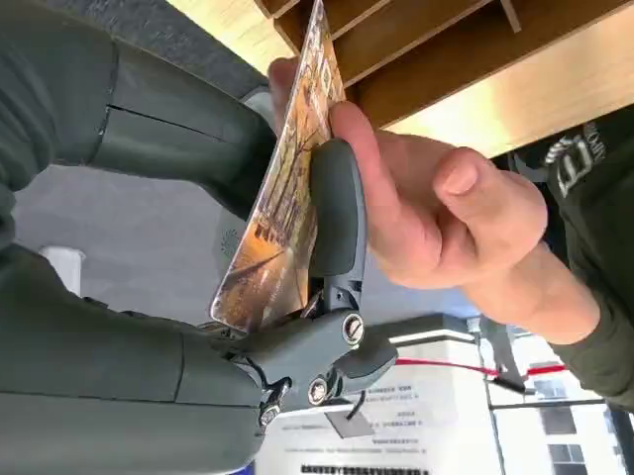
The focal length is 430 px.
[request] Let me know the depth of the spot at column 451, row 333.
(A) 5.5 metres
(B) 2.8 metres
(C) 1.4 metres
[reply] (A)
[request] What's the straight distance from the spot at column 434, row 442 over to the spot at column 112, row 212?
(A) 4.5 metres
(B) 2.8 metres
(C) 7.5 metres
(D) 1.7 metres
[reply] (A)
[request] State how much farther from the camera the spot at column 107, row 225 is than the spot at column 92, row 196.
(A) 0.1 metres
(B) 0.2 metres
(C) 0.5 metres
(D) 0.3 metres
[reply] (D)
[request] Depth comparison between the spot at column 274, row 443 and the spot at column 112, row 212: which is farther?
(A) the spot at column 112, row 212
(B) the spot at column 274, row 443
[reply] (B)
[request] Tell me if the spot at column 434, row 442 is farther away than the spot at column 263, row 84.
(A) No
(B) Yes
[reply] (B)
